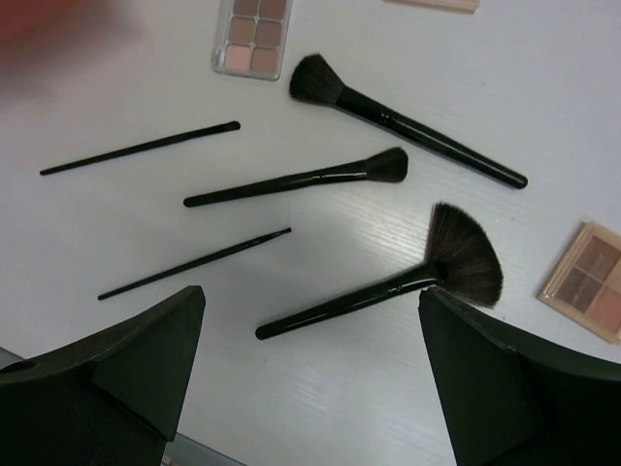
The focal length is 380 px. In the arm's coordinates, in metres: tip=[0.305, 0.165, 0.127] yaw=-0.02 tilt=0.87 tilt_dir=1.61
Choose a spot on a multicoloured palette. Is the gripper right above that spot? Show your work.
Multicoloured palette: pixel (583, 286)
Going straight down, the gripper lands at: (326, 268)
Gap right in the picture ≈ 0.189 m
Gap up in the picture ≈ -0.014 m
Picture right, in the arm's axes = (cos(yaw), sin(yaw)) = (cos(-0.02), sin(-0.02)) = (1.000, -0.020)
Picture up, in the arm's axes = (-sin(yaw), cos(yaw)) = (0.020, 1.000)
Move = gap right * picture right + gap up * picture up = 0.189 * (1.000, -0.020) + (-0.014) * (0.020, 1.000) = (0.189, -0.018) m
Target = tip + move = (0.305, 0.165) + (0.189, -0.018) = (0.494, 0.147) m
Distance to move = sqrt(0.189^2 + (-0.018)^2) = 0.190 m
Lined up (within 0.02 m)? 0.190 >= 0.02, so no
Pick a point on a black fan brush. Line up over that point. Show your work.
Black fan brush: pixel (460, 264)
Going straight down, the gripper lands at: (326, 268)
Gap right in the picture ≈ 0.099 m
Gap up in the picture ≈ 0.003 m
Picture right, in the arm's axes = (cos(yaw), sin(yaw)) = (cos(-0.02), sin(-0.02)) = (1.000, -0.020)
Picture up, in the arm's axes = (-sin(yaw), cos(yaw)) = (0.020, 1.000)
Move = gap right * picture right + gap up * picture up = 0.099 * (1.000, -0.020) + 0.003 * (0.020, 1.000) = (0.099, 0.001) m
Target = tip + move = (0.305, 0.165) + (0.099, 0.001) = (0.404, 0.166) m
Distance to move = sqrt(0.099^2 + 0.001^2) = 0.099 m
Lined up to begin with (within 0.02 m)? 0.099 >= 0.02, so no
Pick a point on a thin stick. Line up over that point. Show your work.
Thin stick: pixel (234, 125)
Going straight down, the gripper lands at: (326, 268)
Gap right in the picture ≈ -0.070 m
Gap up in the picture ≈ 0.111 m
Picture right, in the arm's axes = (cos(yaw), sin(yaw)) = (cos(-0.02), sin(-0.02)) = (1.000, -0.020)
Picture up, in the arm's axes = (-sin(yaw), cos(yaw)) = (0.020, 1.000)
Move = gap right * picture right + gap up * picture up = -0.070 * (1.000, -0.020) + 0.111 * (0.020, 1.000) = (-0.068, 0.112) m
Target = tip + move = (0.305, 0.165) + (-0.068, 0.112) = (0.237, 0.277) m
Distance to move = sqrt((-0.068)^2 + 0.112^2) = 0.131 m
Lined up to begin with (within 0.02 m)? 0.131 >= 0.02, so no
